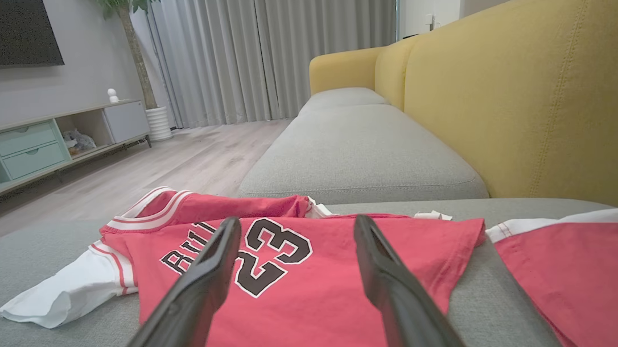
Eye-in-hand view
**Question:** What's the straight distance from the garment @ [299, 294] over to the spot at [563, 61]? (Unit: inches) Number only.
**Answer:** 21.3

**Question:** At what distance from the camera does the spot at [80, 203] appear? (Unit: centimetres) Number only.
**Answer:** 160.7

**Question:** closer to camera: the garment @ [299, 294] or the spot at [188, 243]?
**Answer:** garment @ [299, 294]

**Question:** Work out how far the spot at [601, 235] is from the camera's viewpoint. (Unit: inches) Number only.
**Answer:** 9.0

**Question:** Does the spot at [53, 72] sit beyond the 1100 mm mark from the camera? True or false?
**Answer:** True

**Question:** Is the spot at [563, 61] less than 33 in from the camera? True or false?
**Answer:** True

